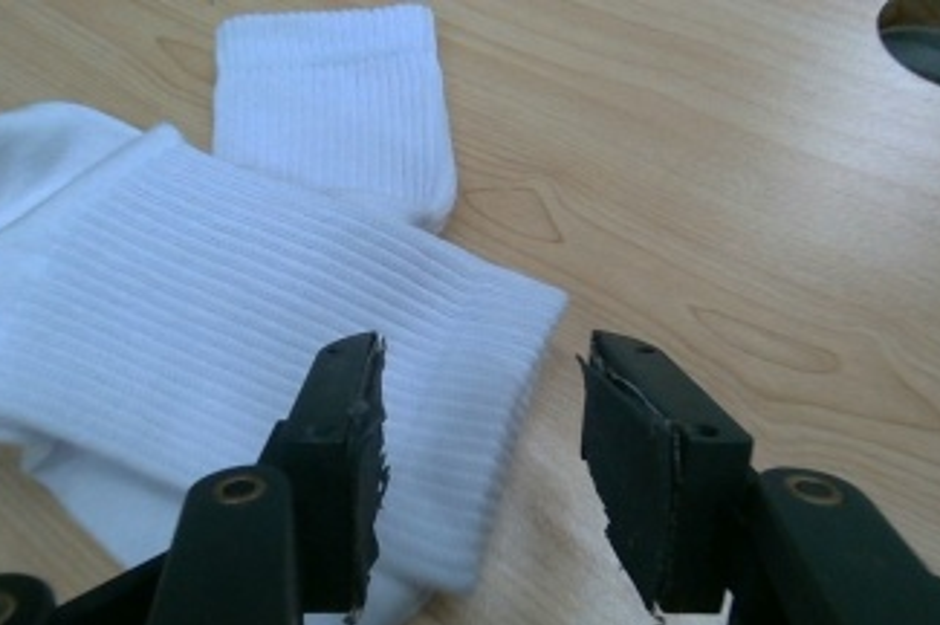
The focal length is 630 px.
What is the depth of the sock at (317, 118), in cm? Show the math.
Physical span ≈ 7.0 cm
Edge pixels: (215, 118), (446, 118)
Span in the image = 446 - 215 = 231 px
Depth = focal length × physical span / span in the image = 630 × 7.0 / 231 = 19.1 cm
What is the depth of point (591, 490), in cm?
14.2
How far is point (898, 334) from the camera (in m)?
0.15
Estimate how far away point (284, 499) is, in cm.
6.7
